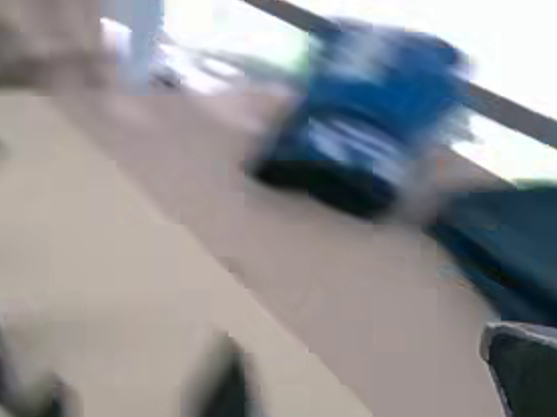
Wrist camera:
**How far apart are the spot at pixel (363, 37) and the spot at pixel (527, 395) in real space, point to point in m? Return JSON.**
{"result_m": 0.706}

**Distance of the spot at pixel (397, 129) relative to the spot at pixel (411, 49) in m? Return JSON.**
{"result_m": 0.088}

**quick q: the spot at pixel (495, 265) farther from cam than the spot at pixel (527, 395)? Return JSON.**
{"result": true}

